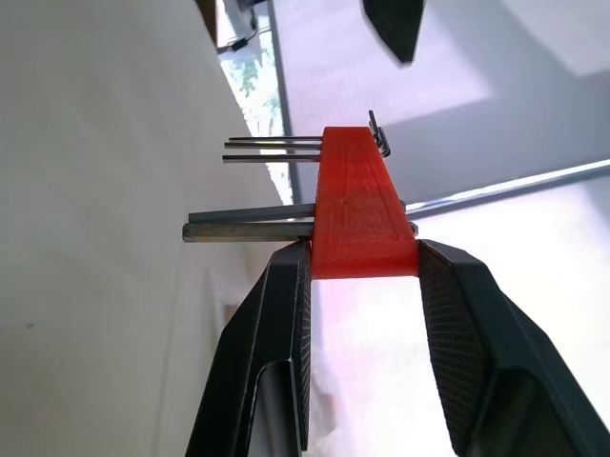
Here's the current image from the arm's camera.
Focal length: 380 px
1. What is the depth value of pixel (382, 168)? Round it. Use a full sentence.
Pixel (382, 168) appears at a camera distance of 12 centimeters.
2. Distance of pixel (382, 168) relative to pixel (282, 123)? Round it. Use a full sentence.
The straight-line distance between pixel (282, 123) and pixel (382, 168) is 97 centimeters.
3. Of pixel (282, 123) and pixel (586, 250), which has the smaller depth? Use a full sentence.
Between pixel (282, 123) and pixel (586, 250), the lens is nearest to pixel (586, 250).
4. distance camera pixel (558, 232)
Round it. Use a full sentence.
The depth at pixel (558, 232) is 77 centimeters.
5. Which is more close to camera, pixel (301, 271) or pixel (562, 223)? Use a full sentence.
Between pixel (301, 271) and pixel (562, 223), the lens is nearest to pixel (301, 271).
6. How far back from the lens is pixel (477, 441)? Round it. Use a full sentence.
From the viewpoint of this photo, pixel (477, 441) is 7 centimeters away.
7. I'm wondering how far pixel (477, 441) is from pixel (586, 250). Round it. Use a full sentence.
distance from pixel (586, 250) to pixel (477, 441) is roughly 87 centimeters
